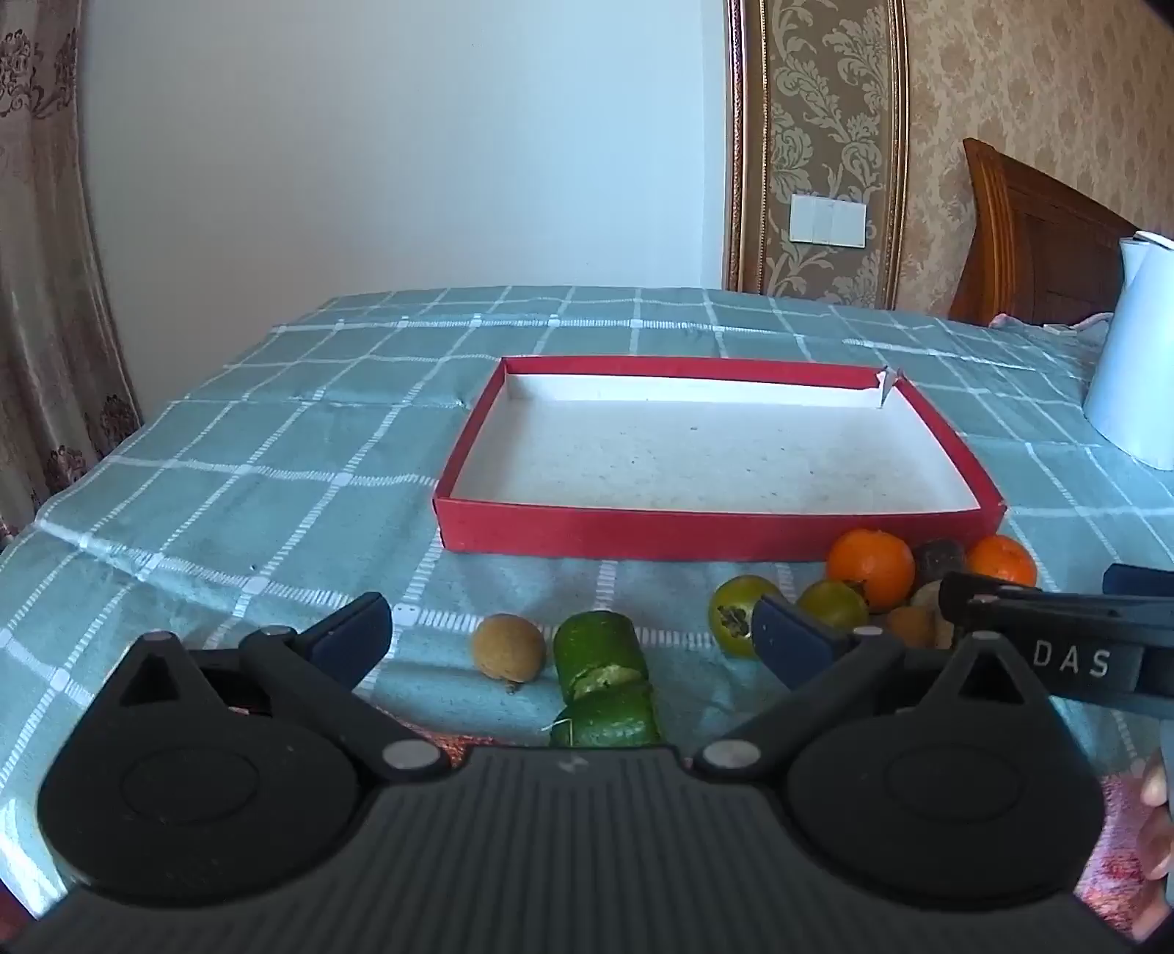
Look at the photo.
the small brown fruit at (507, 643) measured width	1 in
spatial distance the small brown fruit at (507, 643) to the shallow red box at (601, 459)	7 in
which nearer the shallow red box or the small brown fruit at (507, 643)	the small brown fruit
